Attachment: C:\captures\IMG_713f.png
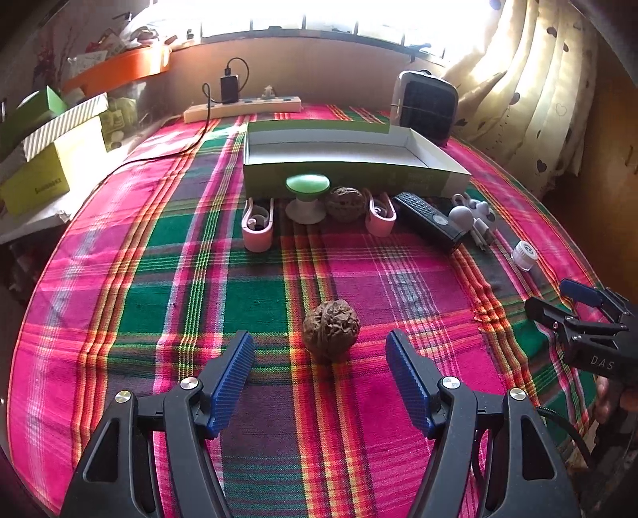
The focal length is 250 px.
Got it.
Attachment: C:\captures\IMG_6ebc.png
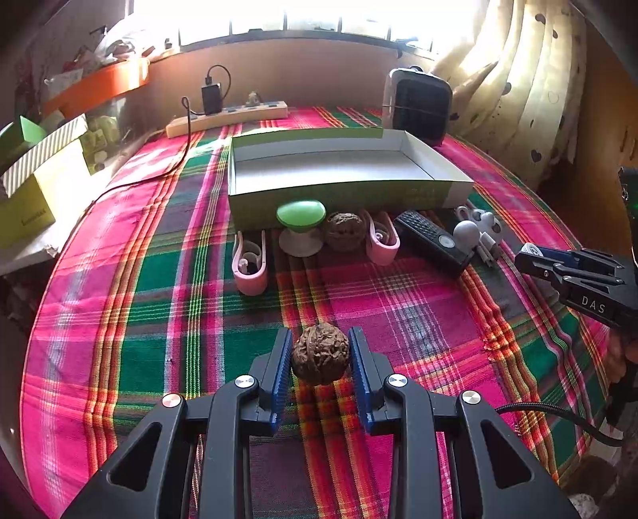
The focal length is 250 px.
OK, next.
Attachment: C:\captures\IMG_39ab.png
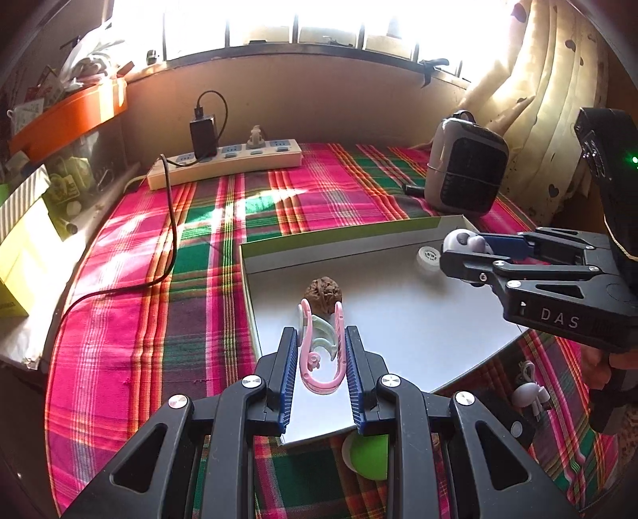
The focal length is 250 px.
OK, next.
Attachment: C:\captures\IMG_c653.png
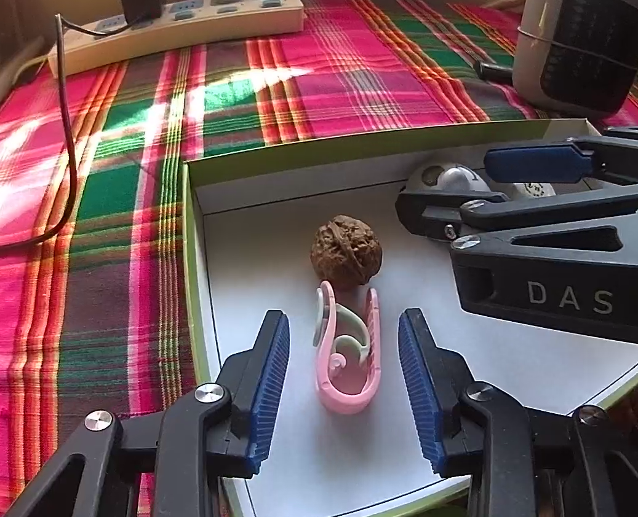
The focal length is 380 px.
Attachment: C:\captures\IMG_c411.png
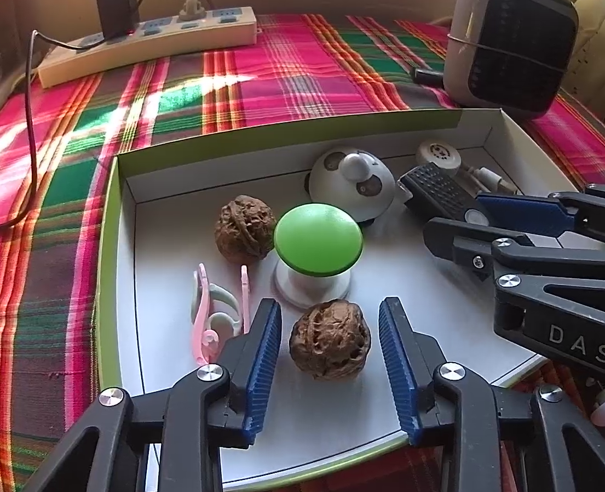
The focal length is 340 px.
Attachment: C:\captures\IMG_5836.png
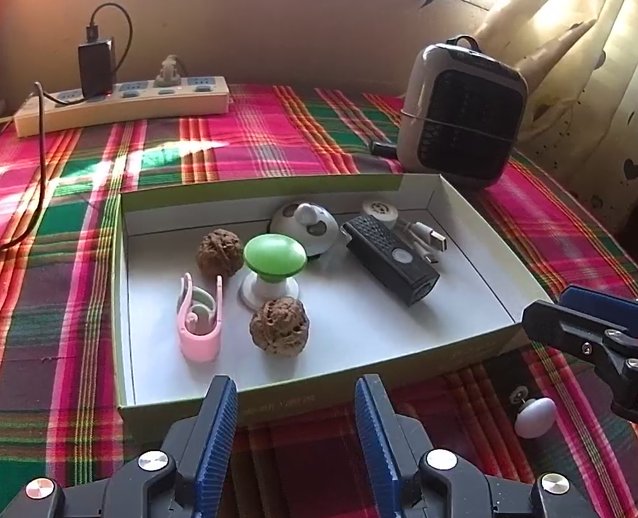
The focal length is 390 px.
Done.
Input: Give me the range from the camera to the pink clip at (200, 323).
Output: Approx. 184 millimetres.
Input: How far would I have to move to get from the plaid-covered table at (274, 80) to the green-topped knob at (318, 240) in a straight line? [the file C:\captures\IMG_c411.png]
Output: Approx. 190 millimetres.
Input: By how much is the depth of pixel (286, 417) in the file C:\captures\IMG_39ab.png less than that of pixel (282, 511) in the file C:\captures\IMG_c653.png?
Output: 38 millimetres.
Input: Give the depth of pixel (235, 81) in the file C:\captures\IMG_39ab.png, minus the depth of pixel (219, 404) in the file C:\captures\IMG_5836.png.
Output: 267 millimetres.
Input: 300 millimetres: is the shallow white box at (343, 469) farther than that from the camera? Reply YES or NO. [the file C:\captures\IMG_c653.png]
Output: NO.
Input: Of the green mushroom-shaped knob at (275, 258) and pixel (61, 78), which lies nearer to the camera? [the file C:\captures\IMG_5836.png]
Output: The green mushroom-shaped knob at (275, 258).
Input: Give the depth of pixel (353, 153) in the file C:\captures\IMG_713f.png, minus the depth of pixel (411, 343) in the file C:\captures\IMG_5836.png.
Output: 79 millimetres.
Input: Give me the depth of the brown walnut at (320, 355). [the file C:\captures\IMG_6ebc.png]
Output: Approx. 100 millimetres.
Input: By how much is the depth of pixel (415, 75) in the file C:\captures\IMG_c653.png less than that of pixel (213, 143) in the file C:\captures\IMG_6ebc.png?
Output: 61 millimetres.
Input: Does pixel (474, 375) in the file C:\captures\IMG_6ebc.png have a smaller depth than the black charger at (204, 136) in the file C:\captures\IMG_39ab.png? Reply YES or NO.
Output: YES.
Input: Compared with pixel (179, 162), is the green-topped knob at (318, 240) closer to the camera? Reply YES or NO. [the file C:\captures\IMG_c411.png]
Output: YES.
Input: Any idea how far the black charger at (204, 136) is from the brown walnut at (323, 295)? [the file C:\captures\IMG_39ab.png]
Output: Approx. 313 millimetres.
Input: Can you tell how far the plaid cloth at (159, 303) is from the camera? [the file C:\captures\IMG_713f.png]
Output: Approx. 132 millimetres.
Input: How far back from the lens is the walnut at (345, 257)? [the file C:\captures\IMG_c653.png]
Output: Approx. 143 millimetres.
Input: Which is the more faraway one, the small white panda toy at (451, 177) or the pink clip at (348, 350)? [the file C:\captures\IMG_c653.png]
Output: The small white panda toy.
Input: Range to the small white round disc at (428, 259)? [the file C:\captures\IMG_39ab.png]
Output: Approx. 211 millimetres.
